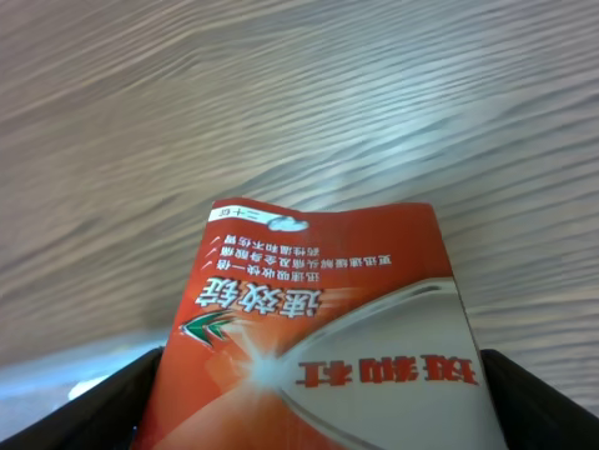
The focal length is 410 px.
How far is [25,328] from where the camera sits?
352 millimetres

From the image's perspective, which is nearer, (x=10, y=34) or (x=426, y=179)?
(x=426, y=179)

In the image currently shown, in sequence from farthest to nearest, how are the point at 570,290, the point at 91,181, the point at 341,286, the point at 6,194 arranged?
the point at 6,194
the point at 91,181
the point at 570,290
the point at 341,286

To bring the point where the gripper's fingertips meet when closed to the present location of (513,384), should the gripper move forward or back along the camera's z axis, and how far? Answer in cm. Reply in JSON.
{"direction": "back", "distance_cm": 2.3}

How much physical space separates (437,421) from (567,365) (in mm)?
224

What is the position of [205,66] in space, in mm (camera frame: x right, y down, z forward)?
(-64, -109, 280)

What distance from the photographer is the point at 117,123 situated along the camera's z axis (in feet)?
0.998

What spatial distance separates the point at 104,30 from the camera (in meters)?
0.299

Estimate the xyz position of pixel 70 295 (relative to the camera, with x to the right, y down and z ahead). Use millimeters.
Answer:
(-184, 57, 335)

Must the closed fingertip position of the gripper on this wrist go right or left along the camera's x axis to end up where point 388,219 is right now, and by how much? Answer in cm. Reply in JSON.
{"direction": "right", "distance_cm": 2.2}

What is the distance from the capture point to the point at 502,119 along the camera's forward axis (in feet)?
0.765

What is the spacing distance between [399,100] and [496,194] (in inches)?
3.23

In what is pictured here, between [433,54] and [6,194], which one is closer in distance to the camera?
[433,54]

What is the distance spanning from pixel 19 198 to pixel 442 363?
0.366 meters

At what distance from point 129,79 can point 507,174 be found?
26.6 cm

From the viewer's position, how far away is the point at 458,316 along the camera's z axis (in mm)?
88

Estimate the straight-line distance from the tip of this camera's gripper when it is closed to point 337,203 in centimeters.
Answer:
17.9

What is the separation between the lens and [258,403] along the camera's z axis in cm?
7.6

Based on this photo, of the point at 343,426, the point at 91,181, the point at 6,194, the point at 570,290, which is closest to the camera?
the point at 343,426

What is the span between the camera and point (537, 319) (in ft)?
0.789

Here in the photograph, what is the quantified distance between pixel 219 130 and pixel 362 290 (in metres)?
0.215

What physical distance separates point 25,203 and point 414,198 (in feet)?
1.005

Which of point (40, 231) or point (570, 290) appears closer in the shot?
point (570, 290)

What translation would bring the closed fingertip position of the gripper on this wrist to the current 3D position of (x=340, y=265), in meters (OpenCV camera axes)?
(0.006, -0.024, 0.009)

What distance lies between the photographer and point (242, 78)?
274mm

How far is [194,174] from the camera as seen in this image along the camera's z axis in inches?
11.50

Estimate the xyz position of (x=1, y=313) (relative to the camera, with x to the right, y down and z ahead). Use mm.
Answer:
(-254, 75, 357)
